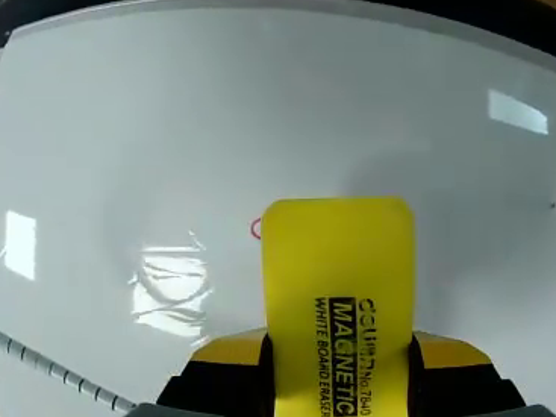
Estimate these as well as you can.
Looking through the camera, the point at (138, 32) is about 20 cm away.
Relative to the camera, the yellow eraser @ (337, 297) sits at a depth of 9 cm.
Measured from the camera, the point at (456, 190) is 17 cm away.
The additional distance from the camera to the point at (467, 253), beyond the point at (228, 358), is 8 cm.
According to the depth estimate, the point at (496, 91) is 16 cm from the camera.
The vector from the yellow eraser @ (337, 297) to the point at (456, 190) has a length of 12 cm.
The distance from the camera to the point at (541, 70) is 16 cm.
